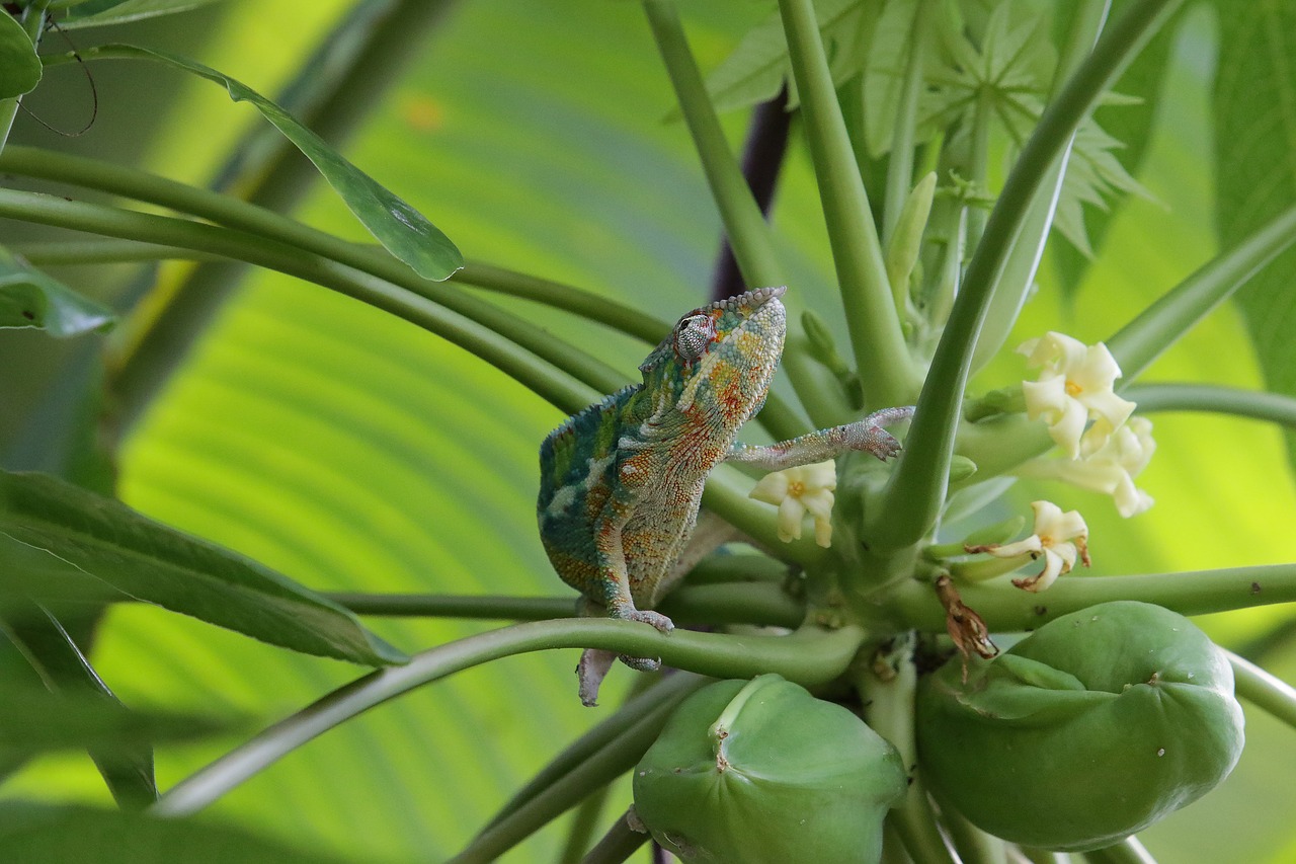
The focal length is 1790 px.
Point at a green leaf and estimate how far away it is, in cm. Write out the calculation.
Location: (338, 175)
Edges: (105, 46), (461, 266)
Size in pixels = √((461 − 105)² + (266 − 46)²) = 418 px
True size ≈ 13.3 cm
Depth = focal length × true size / size in pixels = 1790 × 13.3 / 418 = 57.0 cm
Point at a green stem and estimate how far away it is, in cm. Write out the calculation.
Location: (500, 643)
Edges: (153, 809), (859, 628)
Size in pixels = √((859 − 153)² + (809 − 628)²) = 729 px
True size ≈ 21.0 cm
Depth = focal length × true size / size in pixels = 1790 × 21.0 / 729 = 51.6 cm
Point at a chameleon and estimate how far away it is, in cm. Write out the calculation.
Location: (669, 462)
Edges: (579, 692), (786, 314)
Size in pixels = √((786 − 579)² + (692 − 314)²) = 431 px
True size ≈ 15.9 cm
Depth = focal length × true size / size in pixels = 1790 × 15.9 / 431 = 66.0 cm
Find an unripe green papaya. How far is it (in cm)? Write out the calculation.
Location: (1083, 728)
Edges: (920, 767), (1231, 692)
Size in pixels = √((1231 − 920)² + (767 − 692)²) = 320 px
True size ≈ 9.9 cm
Depth = focal length × true size / size in pixels = 1790 × 9.9 / 320 = 55.4 cm
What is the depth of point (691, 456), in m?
0.653
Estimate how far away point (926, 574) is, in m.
0.618
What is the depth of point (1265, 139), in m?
0.800
